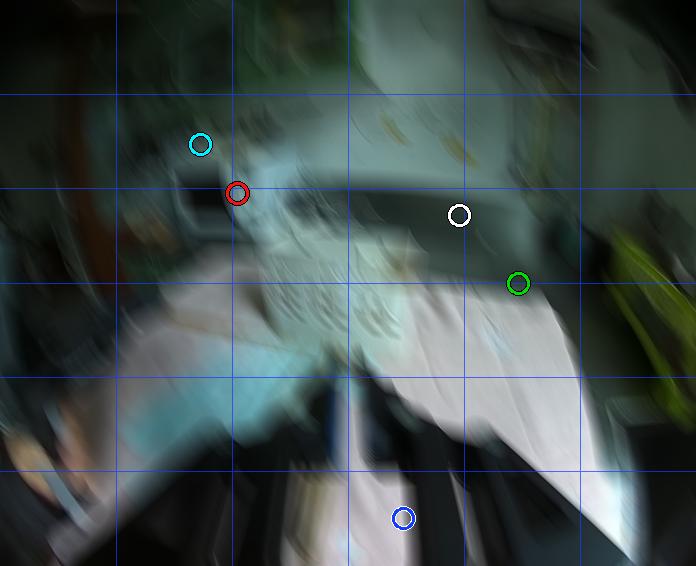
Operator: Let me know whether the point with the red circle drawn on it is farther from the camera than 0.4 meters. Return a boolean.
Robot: True
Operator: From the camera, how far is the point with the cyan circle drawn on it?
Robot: 0.769 meters
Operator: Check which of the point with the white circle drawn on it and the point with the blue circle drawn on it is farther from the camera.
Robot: The point with the white circle drawn on it
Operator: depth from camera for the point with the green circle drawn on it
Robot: 0.537 meters
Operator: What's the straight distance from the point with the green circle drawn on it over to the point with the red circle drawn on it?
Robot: 0.826 meters
